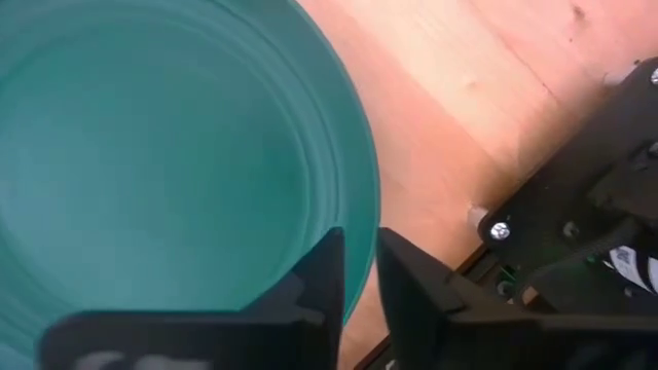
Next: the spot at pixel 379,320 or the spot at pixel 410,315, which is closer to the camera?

The spot at pixel 410,315.

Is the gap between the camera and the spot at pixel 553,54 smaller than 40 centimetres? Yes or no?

Yes.

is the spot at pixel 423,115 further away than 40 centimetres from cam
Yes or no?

No.

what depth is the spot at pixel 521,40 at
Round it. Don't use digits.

Eighteen centimetres.

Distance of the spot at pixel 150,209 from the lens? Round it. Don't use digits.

Nineteen centimetres.

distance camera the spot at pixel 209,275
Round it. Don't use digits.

Twenty centimetres.

